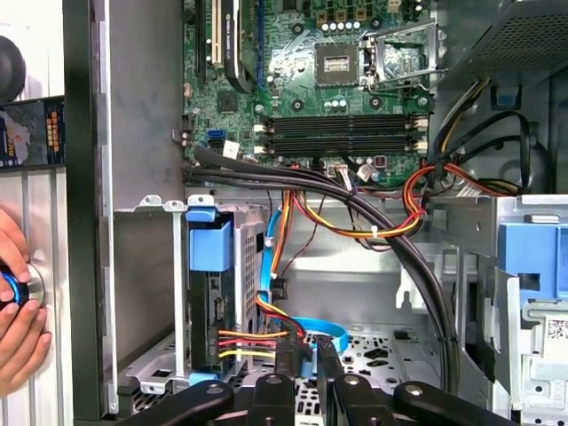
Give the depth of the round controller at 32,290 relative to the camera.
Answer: 0.420m
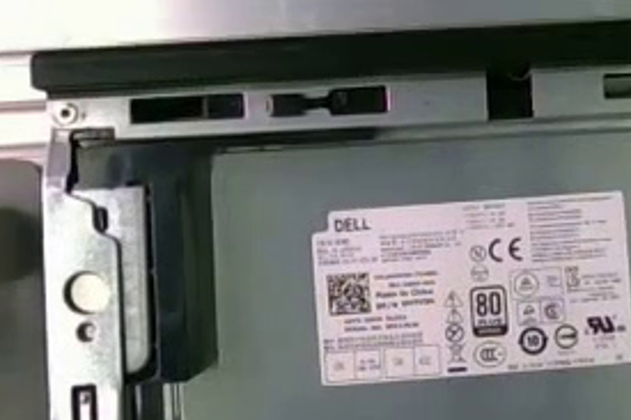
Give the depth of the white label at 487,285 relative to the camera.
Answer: 0.222m
